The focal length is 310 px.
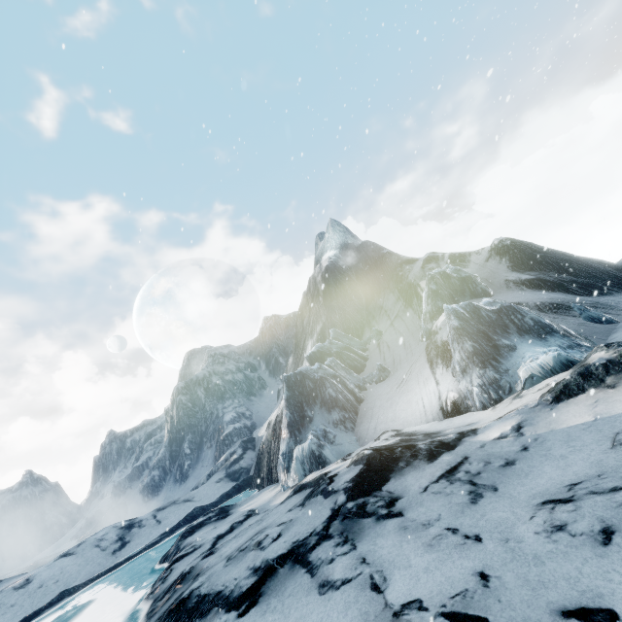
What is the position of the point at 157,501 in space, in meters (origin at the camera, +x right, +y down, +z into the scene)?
(-26.44, 32.99, 53.72)

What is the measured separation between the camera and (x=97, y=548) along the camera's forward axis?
29.5 metres

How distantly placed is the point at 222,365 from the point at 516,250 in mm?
65476

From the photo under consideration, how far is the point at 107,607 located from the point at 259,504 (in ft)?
28.9

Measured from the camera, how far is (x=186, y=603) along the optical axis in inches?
356

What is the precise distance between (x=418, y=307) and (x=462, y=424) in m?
20.4

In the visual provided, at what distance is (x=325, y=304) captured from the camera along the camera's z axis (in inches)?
1766

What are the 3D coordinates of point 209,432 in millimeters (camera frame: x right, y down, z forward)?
(-19696, 23654, 60312)

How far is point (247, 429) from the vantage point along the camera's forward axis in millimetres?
53188

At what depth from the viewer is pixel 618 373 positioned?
950cm

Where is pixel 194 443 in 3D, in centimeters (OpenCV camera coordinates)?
(-2234, 2551, 5981)

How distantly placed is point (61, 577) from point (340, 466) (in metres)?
30.1

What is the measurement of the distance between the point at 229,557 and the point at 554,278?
29200mm

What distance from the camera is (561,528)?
513 cm

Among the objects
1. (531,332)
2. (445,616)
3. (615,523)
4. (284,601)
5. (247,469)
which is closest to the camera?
(445,616)

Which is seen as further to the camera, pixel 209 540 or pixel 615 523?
pixel 209 540

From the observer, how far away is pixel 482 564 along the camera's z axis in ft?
17.0

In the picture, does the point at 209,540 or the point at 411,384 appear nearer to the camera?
the point at 209,540

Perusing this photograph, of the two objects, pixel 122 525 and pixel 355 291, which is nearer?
pixel 122 525

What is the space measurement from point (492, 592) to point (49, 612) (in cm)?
3054

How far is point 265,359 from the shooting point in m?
77.9

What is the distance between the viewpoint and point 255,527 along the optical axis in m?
13.0

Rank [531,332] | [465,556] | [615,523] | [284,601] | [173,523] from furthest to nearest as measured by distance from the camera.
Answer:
[173,523]
[531,332]
[284,601]
[465,556]
[615,523]
